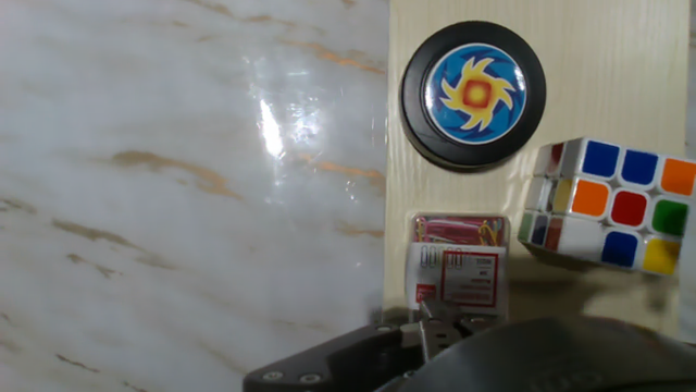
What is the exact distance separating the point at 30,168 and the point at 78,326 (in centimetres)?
13.6

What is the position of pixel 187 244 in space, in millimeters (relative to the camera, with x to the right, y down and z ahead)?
(-139, 38, 410)

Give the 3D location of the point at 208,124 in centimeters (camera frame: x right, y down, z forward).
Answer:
(-12.1, -6.1, 40.7)

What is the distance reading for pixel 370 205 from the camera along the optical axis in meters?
0.410

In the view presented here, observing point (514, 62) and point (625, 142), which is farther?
point (625, 142)

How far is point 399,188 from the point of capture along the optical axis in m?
0.278

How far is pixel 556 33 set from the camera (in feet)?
0.902

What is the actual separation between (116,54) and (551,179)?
35.0 centimetres

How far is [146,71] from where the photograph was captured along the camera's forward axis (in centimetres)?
40.6

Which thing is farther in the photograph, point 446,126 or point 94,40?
point 94,40

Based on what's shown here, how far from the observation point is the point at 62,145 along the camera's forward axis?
40.7 cm

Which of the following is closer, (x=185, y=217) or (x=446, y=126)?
(x=446, y=126)

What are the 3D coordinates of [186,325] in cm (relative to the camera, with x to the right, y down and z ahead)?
(-14.0, 10.6, 41.1)

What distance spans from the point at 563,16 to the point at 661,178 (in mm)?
107

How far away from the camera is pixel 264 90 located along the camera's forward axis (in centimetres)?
40.7

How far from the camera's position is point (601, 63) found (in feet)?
0.907

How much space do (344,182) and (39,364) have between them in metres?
0.296

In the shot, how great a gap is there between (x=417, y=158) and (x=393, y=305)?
8.4 centimetres

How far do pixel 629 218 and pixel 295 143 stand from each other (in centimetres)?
25.9

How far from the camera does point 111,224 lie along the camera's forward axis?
0.409 metres

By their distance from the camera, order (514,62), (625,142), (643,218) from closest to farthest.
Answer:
(643,218) < (514,62) < (625,142)

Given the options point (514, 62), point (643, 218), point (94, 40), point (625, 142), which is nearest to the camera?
point (643, 218)

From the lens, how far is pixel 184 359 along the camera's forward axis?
0.412m
